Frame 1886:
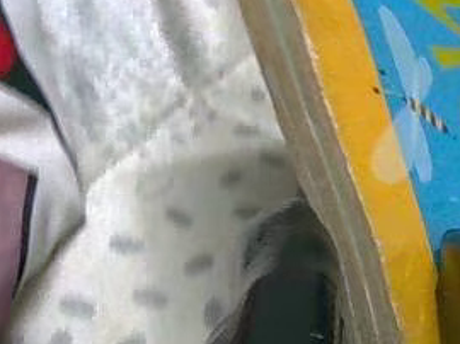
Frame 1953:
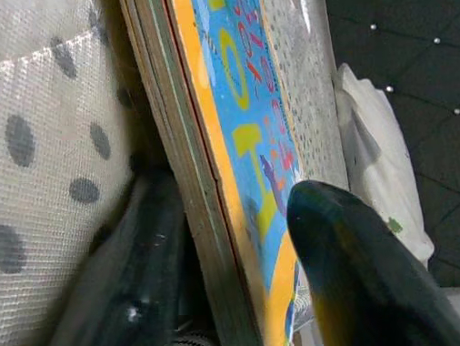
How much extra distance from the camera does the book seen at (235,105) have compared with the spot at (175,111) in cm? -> Around 3.3 centimetres, I think.
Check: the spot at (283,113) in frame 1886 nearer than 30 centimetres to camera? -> Yep
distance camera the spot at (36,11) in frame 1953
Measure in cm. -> Close to 7.2 centimetres.
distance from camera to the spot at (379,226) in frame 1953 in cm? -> Approximately 7.4 centimetres.
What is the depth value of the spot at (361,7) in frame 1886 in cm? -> Estimated at 12.5 centimetres.
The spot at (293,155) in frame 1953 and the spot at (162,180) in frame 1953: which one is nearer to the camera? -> It looks like the spot at (162,180) in frame 1953 is nearer.
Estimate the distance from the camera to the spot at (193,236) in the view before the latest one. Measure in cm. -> 16.5 centimetres.
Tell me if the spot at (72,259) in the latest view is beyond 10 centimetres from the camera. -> Nope
